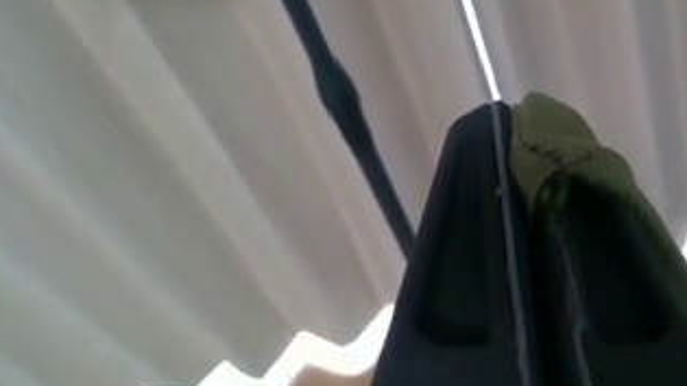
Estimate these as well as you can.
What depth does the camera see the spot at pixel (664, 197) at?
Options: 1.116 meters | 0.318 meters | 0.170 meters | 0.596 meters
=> 1.116 meters
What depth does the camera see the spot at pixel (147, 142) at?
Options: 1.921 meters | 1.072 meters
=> 1.072 meters
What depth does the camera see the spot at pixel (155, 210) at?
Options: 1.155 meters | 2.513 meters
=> 1.155 meters
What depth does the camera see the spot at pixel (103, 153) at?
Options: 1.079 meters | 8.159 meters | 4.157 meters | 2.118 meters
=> 1.079 meters
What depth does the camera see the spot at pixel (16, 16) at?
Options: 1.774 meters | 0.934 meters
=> 0.934 meters
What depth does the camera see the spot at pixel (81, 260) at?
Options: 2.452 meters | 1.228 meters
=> 1.228 meters
